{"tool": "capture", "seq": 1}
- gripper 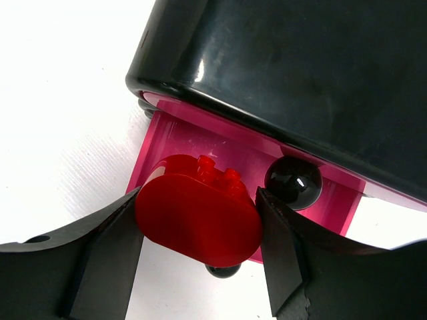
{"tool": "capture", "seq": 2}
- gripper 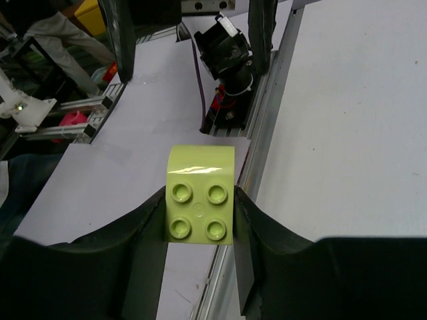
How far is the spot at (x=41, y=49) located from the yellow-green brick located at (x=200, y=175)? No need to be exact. approx. 2.35 m
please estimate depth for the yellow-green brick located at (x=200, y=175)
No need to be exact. approx. 0.12 m
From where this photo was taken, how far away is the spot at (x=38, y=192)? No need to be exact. approx. 1.03 m
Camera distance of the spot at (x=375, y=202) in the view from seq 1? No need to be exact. approx. 0.33 m
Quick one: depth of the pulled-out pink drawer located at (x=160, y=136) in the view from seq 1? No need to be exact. approx. 0.19 m
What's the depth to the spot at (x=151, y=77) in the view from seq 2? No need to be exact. approx. 0.80 m
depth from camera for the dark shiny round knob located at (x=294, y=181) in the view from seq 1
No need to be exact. approx. 0.14 m
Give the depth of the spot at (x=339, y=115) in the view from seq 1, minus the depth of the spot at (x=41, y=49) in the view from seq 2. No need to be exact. -1.80 m
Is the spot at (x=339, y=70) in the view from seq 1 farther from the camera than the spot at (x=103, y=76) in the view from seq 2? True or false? false
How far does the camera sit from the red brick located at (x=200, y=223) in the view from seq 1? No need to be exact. approx. 0.12 m
